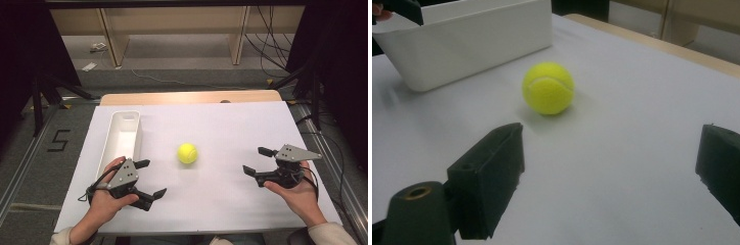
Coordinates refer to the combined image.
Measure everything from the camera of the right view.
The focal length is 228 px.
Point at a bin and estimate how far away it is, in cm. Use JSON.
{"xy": [472, 41], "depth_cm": 35.8}
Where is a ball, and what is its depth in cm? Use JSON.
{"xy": [548, 88], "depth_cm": 26.7}
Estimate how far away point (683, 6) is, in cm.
163.5
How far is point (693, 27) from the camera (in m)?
2.094
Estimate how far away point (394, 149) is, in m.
0.264
